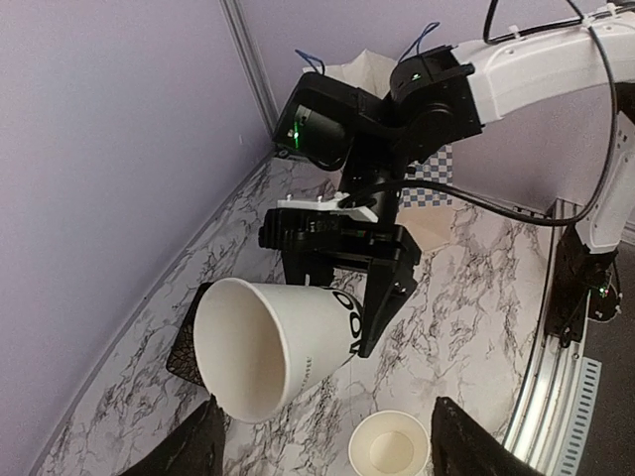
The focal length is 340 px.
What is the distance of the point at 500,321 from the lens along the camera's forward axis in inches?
18.62

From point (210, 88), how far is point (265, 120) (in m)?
0.205

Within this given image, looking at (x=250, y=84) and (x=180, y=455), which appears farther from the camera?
(x=250, y=84)

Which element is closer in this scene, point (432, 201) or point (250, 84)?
point (432, 201)

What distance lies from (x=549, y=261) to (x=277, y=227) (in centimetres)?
54.1

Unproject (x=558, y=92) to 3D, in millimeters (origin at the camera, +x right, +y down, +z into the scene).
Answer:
(188, -122, 204)

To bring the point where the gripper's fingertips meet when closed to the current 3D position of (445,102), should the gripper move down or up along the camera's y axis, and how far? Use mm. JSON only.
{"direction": "up", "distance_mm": 160}

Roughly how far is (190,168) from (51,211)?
1.067ft

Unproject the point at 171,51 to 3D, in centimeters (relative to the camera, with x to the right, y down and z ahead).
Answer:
(-30.9, -39.3, 55.4)

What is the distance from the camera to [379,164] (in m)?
0.279

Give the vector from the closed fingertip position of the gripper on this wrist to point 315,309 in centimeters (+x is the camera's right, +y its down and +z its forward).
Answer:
(-0.6, -1.4, 10.9)

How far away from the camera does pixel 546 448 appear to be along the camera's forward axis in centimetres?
33.7

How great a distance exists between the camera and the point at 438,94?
0.222 meters

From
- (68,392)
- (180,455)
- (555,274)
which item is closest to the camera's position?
(180,455)

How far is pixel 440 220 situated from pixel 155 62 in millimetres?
616

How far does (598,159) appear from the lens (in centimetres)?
47.5

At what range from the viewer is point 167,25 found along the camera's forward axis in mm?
521

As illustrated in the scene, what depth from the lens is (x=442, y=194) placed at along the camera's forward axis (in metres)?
0.494

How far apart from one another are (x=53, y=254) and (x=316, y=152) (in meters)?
0.528

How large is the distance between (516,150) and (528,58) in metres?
0.451

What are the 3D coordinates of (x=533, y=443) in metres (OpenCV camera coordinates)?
(0.293, 0.278, 0.348)

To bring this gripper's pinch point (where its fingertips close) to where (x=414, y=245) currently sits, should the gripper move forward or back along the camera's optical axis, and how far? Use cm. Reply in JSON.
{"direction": "forward", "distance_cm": 17.0}

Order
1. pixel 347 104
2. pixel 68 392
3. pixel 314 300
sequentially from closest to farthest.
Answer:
pixel 314 300, pixel 347 104, pixel 68 392

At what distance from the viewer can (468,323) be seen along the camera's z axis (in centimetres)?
48.5

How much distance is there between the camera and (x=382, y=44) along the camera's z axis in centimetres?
55.7

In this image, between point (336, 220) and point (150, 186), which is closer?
point (336, 220)

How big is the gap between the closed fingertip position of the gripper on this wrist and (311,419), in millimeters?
408
